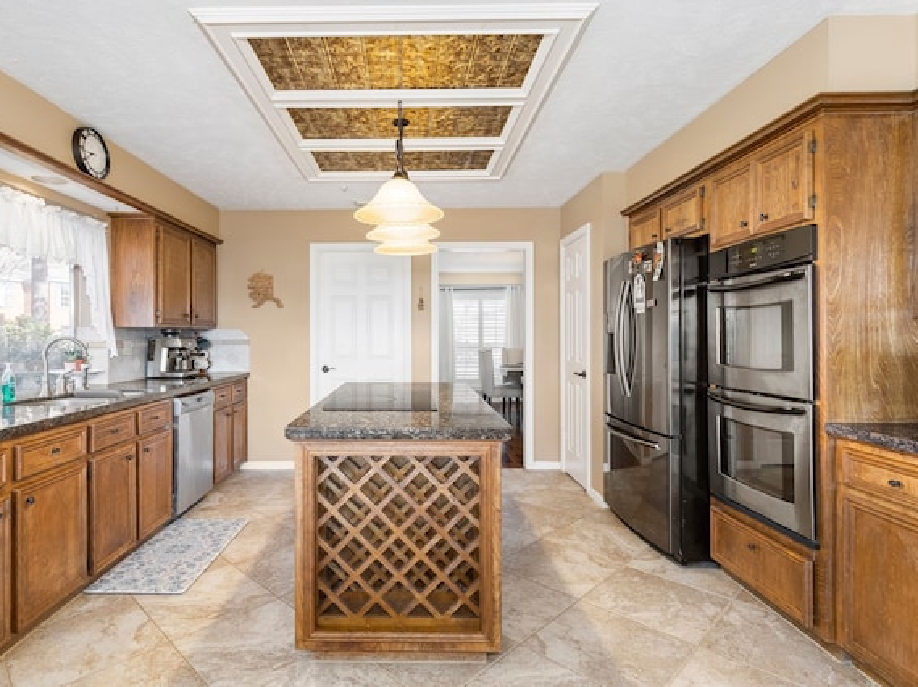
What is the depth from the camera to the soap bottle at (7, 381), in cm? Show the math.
Opposite edges: (7, 362), (8, 404)
True size across the line of sight ~ 21.7 cm
Size in the image = sqrt((8 - 7)**2 + (404 - 362)**2) = 42 px
Focal length ~ 500 px
Distance from the camera = focal length * true size / size in the image = 500 * 21.7 / 42 = 258.3 cm
